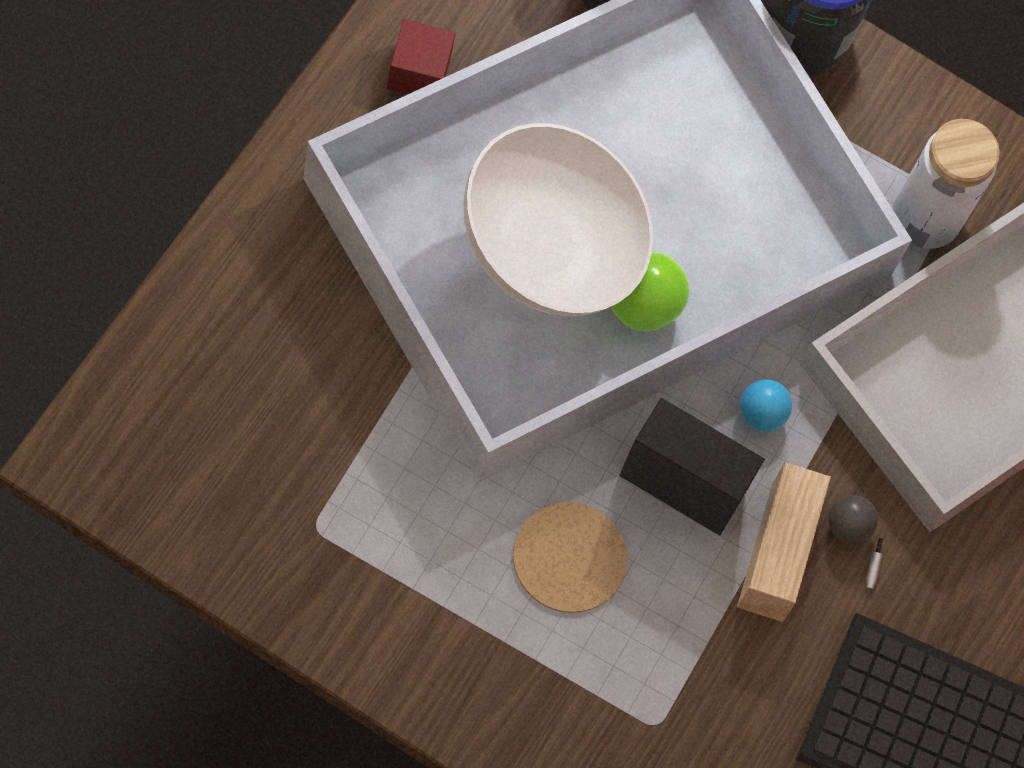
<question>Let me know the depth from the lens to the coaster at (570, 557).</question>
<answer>2.58 m.</answer>
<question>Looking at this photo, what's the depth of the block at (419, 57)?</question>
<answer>2.67 m.</answer>
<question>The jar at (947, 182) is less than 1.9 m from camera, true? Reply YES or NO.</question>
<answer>NO.</answer>
